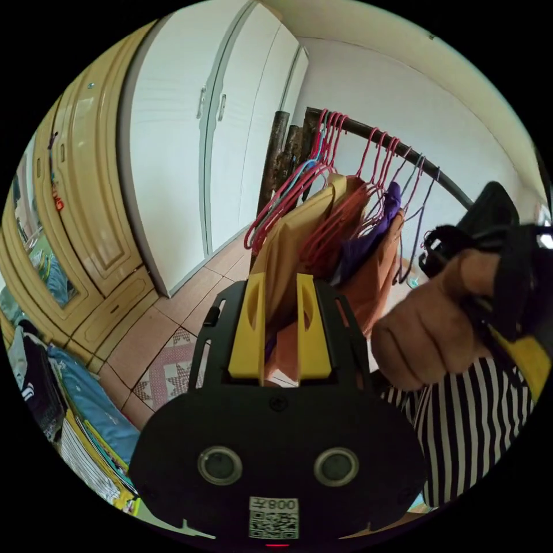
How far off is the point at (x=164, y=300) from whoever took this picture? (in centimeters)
Approximately 123.6 cm.
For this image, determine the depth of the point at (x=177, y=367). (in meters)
About 0.928 m from the camera.
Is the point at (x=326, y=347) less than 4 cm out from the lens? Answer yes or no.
no
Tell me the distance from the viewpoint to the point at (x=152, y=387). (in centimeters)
The depth is 77.2 cm.
